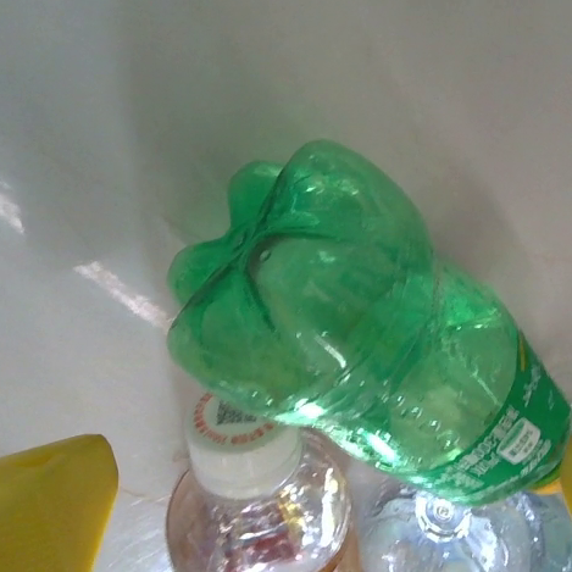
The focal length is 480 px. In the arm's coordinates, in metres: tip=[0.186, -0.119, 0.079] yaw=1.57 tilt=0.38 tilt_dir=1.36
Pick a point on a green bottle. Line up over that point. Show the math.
Green bottle: at (326, 321)
Going straight down, the gripper lands at: (319, 421)
Gap right in the picture ≈ 0.002 m
Gap up in the picture ≈ 0.026 m
Picture right, in the arm's axes = (cos(yaw), sin(yaw)) = (cos(1.57), sin(1.57)) = (0.001, 1.000)
Picture up, in the arm's axes = (-sin(yaw), cos(yaw)) = (-1.000, 0.001)
Move = gap right × picture right + gap up × picture up = 0.002 × (0.001, 1.000) + 0.026 × (-1.000, 0.001) = (-0.026, 0.002) m
Goal = tip + move = (0.186, -0.119) + (-0.026, 0.002) = (0.160, -0.117) m
Distance to move = √((-0.026)² + 0.002²) = 0.026 m
Lined up before the move (within 0.02 m)? 0.026 ≥ 0.02, so no
